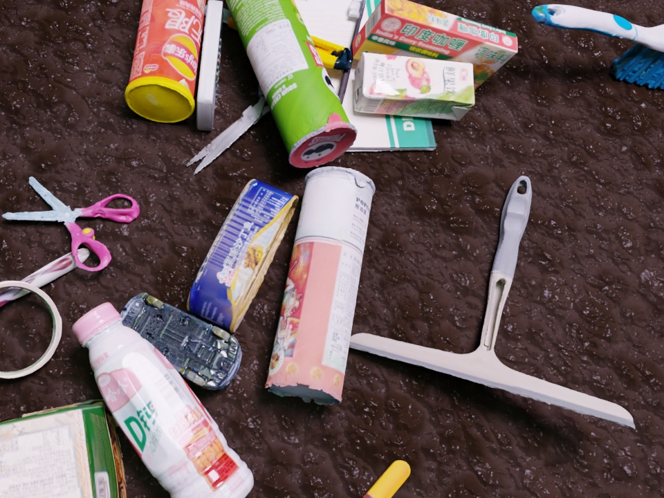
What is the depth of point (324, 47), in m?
0.70
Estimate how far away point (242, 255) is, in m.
0.57
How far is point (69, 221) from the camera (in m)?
0.62
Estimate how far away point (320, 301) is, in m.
0.56
